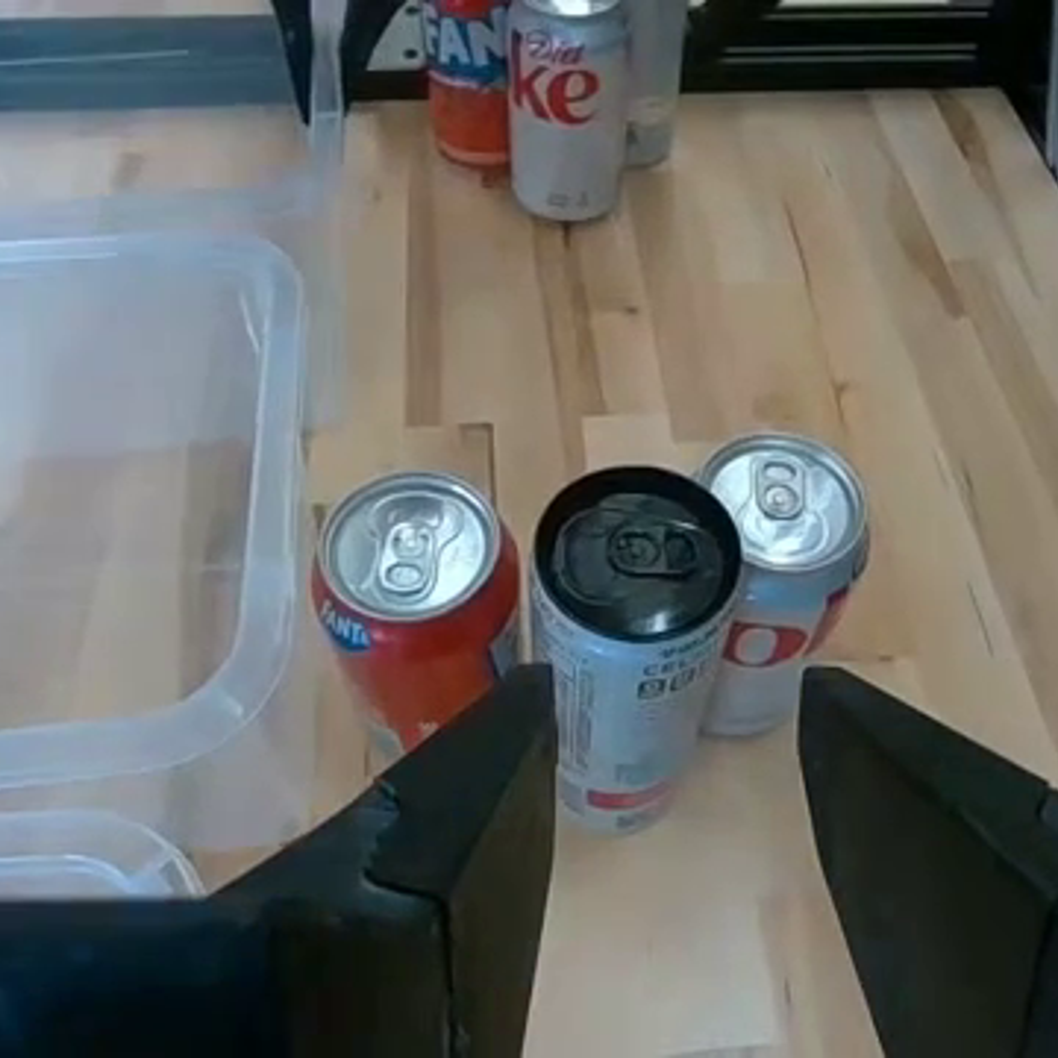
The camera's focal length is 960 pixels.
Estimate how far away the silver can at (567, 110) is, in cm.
50.6
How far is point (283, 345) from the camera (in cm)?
30.0
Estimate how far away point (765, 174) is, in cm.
59.0
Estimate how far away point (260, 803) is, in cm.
36.3
